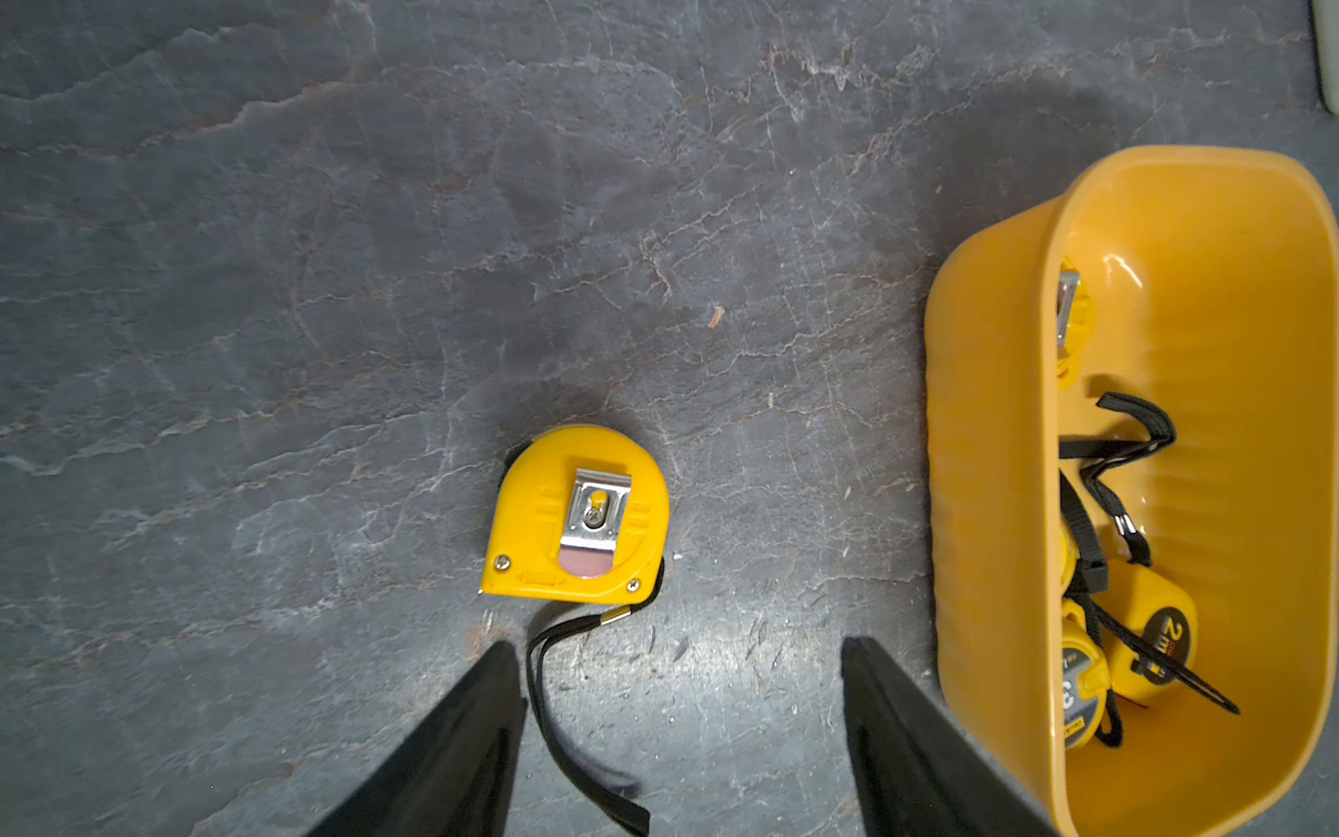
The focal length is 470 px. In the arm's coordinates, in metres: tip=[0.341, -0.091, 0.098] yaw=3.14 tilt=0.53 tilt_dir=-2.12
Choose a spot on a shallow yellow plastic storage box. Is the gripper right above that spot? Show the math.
Shallow yellow plastic storage box: pixel (1197, 236)
Where the gripper would land: (620, 563)
Error right in the picture ≈ 0.256 m
Error up in the picture ≈ 0.116 m
Picture right, in the arm's axes = (cos(yaw), sin(yaw)) = (cos(3.14), sin(3.14)) = (-1.000, 0.002)
Picture up, in the arm's axes = (-sin(yaw), cos(yaw)) = (-0.002, -1.000)
Move = error right · picture right + error up · picture up = 0.256 · (-1.000, 0.002) + 0.116 · (-0.002, -1.000) = (-0.256, -0.115) m
Target = tip + move = (0.341, -0.091) + (-0.256, -0.115) = (0.085, -0.206) m
Length of the move = √((-0.256)² + (-0.115)²) = 0.281 m
Lined up (within 0.02 m)? 0.281 ≥ 0.02, so no
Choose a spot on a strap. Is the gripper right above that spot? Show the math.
Strap: pixel (621, 809)
Where the gripper would land: (620, 563)
Error right in the picture ≈ 0.002 m
Error up in the picture ≈ -0.092 m
Picture right, in the arm's axes = (cos(yaw), sin(yaw)) = (cos(3.14), sin(3.14)) = (-1.000, 0.002)
Picture up, in the arm's axes = (-sin(yaw), cos(yaw)) = (-0.002, -1.000)
Move = error right · picture right + error up · picture up = 0.002 · (-1.000, 0.002) + (-0.092) · (-0.002, -1.000) = (-0.002, 0.092) m
Target = tip + move = (0.341, -0.091) + (-0.002, 0.092) = (0.339, 0.001) m
Length of the move = √((-0.002)² + 0.092²) = 0.092 m
Lined up (within 0.02 m)? 0.092 ≥ 0.02, so no
